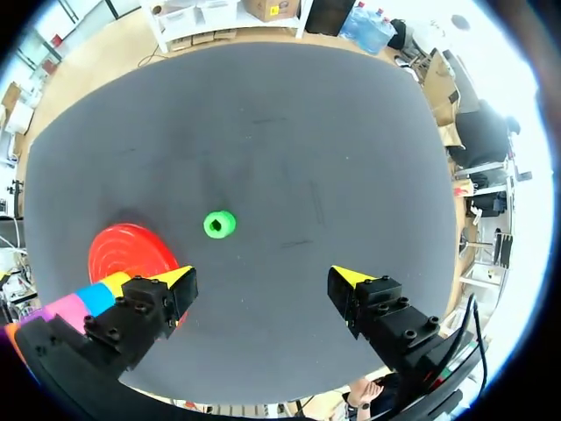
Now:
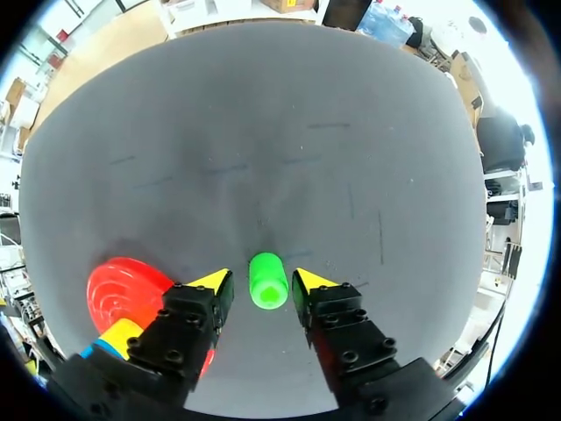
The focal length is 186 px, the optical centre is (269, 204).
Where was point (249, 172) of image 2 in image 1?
[213, 157]
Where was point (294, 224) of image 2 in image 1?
[244, 191]
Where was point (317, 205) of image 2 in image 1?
[261, 177]
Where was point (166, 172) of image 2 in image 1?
[158, 159]
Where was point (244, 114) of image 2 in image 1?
[212, 118]
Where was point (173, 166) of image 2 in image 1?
[163, 155]
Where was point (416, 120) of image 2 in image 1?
[357, 111]
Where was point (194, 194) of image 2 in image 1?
[176, 173]
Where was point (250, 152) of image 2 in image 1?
[214, 143]
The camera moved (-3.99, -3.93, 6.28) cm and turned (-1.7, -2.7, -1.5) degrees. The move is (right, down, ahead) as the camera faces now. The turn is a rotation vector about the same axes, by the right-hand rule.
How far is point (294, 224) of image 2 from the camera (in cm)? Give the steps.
In image 1: (244, 191)
Lens distortion: small
Corrected for the turn = (244, 191) rotated by (1.7, 2.7, 1.5) degrees = (253, 185)
Shift in x = 253 - 294 = -41 px
Pixels from centre = 253 - 269 = -16 px
Depth = (focal length · move right - pixels from centre · move ahead) / shift = (186 · (-3.99) - (-16) · 6.28) / (-41) = (-742.14 - (-100.48)) / (-41) = -641.66 / (-41) = 15.7 cm
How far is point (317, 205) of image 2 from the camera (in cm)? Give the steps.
In image 1: (261, 177)
Lens distortion: small
Corrected for the turn = (261, 177) rotated by (1.7, 2.7, 1.5) degrees = (271, 171)
Shift in x = 271 - 317 = -46 px
Pixels from centre = 271 - 269 = 2 px
Depth = (focal length · move right - pixels from centre · move ahead) / shift = (186 · (-3.99) - 2 · 6.28) / (-46) = (-742.14 - 12.56) / (-46) = -754.7 / (-46) = 16.4 cm
